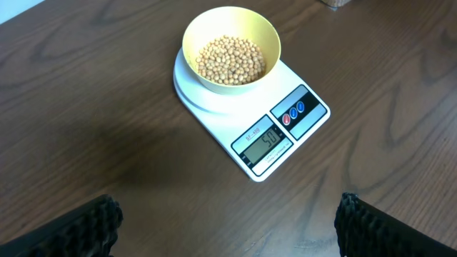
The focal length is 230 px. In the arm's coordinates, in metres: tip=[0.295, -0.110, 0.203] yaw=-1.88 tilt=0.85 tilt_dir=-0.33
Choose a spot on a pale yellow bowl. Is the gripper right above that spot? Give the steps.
Pale yellow bowl: at (233, 21)
Where the gripper would land: (226, 219)
Gap right in the picture ≈ 0.007 m
Gap up in the picture ≈ 0.247 m
Picture right, in the arm's axes = (cos(yaw), sin(yaw)) = (cos(-1.88), sin(-1.88)) = (-0.304, -0.953)
Picture up, in the arm's axes = (-sin(yaw), cos(yaw)) = (0.953, -0.304)
Move = gap right × picture right + gap up × picture up = 0.007 × (-0.304, -0.953) + 0.247 × (0.953, -0.304) = (0.233, -0.082) m
Goal = tip + move = (0.295, -0.110) + (0.233, -0.082) = (0.528, -0.192) m
Distance to move = √(0.233² + (-0.082)²) = 0.247 m
Lined up (within 0.02 m)? 0.247 ≥ 0.02, so no
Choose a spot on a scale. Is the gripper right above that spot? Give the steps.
Scale: at (260, 122)
Where the gripper would land: (226, 219)
Gap right in the picture ≈ 0.045 m
Gap up in the picture ≈ 0.120 m
Picture right, in the arm's axes = (cos(yaw), sin(yaw)) = (cos(-1.88), sin(-1.88)) = (-0.304, -0.953)
Picture up, in the arm's axes = (-sin(yaw), cos(yaw)) = (0.953, -0.304)
Move = gap right × picture right + gap up × picture up = 0.045 × (-0.304, -0.953) + 0.120 × (0.953, -0.304) = (0.101, -0.079) m
Goal = tip + move = (0.295, -0.110) + (0.101, -0.079) = (0.396, -0.189) m
Distance to move = √(0.101² + (-0.079)²) = 0.128 m
Lined up (within 0.02 m)? 0.128 ≥ 0.02, so no
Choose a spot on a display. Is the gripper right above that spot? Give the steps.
Display: at (267, 141)
Where the gripper would land: (226, 219)
Gap right in the picture ≈ 0.052 m
Gap up in the picture ≈ 0.095 m
Picture right, in the arm's axes = (cos(yaw), sin(yaw)) = (cos(-1.88), sin(-1.88)) = (-0.304, -0.953)
Picture up, in the arm's axes = (-sin(yaw), cos(yaw)) = (0.953, -0.304)
Move = gap right × picture right + gap up × picture up = 0.052 × (-0.304, -0.953) + 0.095 × (0.953, -0.304) = (0.075, -0.078) m
Goal = tip + move = (0.295, -0.110) + (0.075, -0.078) = (0.370, -0.188) m
Distance to move = √(0.075² + (-0.078)²) = 0.108 m
Lined up (within 0.02 m)? 0.108 ≥ 0.02, so no
